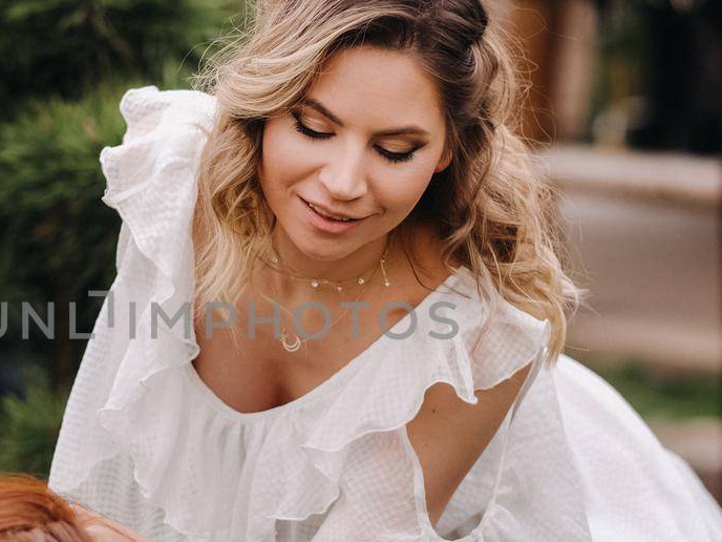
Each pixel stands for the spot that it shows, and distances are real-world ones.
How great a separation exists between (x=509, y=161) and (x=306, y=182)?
30cm

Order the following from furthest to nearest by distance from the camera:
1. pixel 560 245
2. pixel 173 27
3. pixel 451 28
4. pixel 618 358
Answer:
pixel 618 358 → pixel 173 27 → pixel 560 245 → pixel 451 28

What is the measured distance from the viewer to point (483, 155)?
1.80 meters

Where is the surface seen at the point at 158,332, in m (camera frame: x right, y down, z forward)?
(-0.23, 0.07, 1.77)

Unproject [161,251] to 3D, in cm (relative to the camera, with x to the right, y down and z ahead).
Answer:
(-22, -2, 177)

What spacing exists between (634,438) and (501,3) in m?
0.63

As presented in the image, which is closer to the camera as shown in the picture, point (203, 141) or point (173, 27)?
point (203, 141)

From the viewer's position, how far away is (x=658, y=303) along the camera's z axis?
36.4 ft

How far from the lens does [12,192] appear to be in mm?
2745

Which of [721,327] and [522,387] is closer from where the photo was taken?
[522,387]

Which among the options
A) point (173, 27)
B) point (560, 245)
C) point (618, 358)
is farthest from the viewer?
point (618, 358)

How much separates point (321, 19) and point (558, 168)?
14.0 metres

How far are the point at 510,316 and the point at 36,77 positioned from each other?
139 centimetres

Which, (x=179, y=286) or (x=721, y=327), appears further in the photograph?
(x=721, y=327)

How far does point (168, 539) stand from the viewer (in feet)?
6.26

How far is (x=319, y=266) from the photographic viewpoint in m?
1.79

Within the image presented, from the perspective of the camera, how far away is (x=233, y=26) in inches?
113

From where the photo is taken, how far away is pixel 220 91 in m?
1.78

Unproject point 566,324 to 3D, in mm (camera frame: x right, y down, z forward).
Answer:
(235, 62, 1863)

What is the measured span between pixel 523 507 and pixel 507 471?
0.05 m

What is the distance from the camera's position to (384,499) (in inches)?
66.7

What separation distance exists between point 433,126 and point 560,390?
58 cm

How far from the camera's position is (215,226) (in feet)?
5.90
